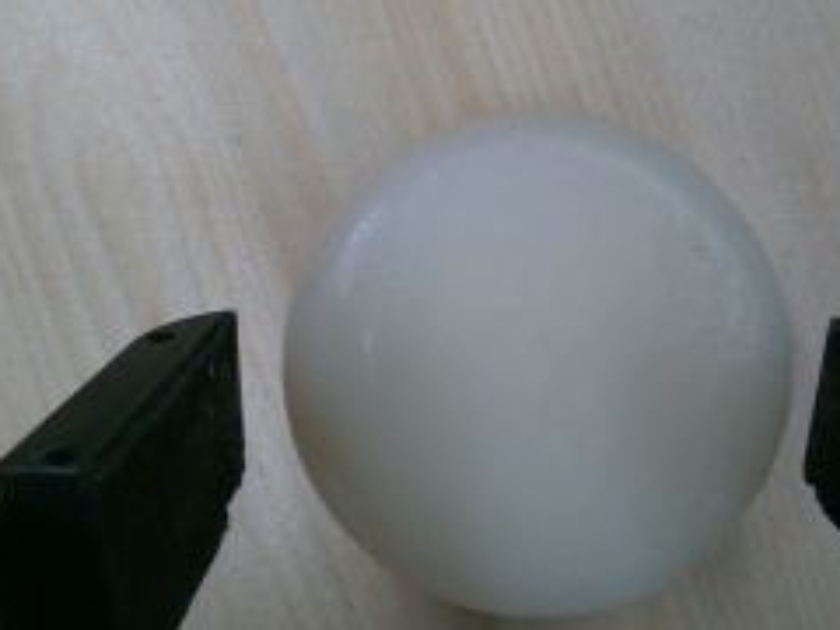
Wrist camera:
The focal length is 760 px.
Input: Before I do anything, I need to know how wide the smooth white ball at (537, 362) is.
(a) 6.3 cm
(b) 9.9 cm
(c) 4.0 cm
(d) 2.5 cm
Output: (a) 6.3 cm
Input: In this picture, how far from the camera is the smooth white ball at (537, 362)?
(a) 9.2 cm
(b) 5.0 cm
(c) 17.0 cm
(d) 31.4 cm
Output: (a) 9.2 cm
